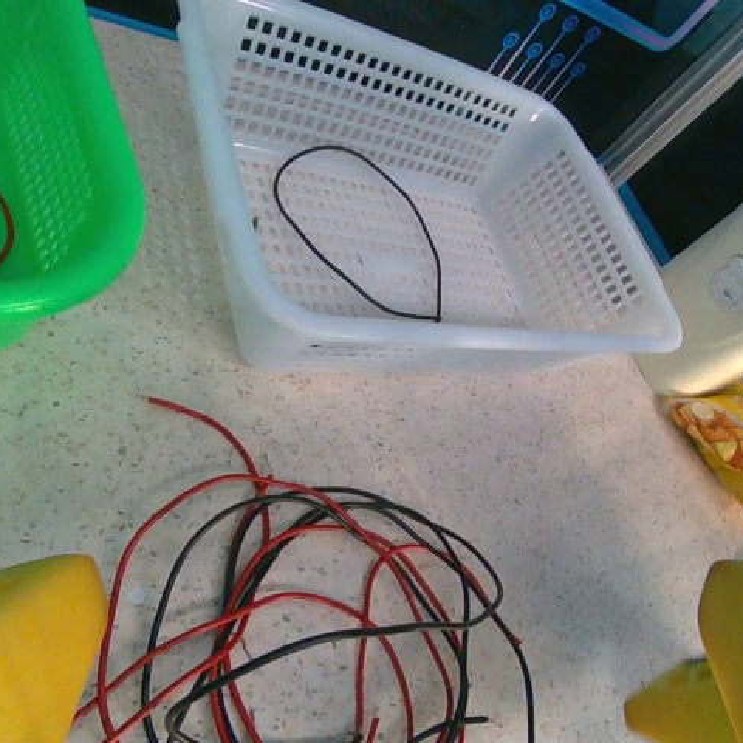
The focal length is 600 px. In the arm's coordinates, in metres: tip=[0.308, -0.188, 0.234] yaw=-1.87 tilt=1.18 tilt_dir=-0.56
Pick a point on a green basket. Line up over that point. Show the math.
Green basket: pixel (5, 92)
Going straight down, the gripper lands at: (125, 719)
Error right in the picture ~ -0.150 m
Error up in the picture ~ 0.300 m
Picture right, in the arm's axes = (cos(yaw), sin(yaw)) = (cos(-1.87), sin(-1.87)) = (-0.295, -0.956)
Picture up, in the arm's axes = (-sin(yaw), cos(yaw)) = (0.956, -0.295)
Move = error right * picture right + error up * picture up = -0.150 * (-0.295, -0.956) + 0.300 * (0.956, -0.295) = (0.331, 0.055) m
Goal = tip + move = (0.308, -0.188) + (0.331, 0.055) = (0.639, -0.133) m
Distance to move = sqrt(0.331**2 + 0.055**2) = 0.336 m
Lined up before moving (within 0.02 m)? 0.336 >= 0.02, so no
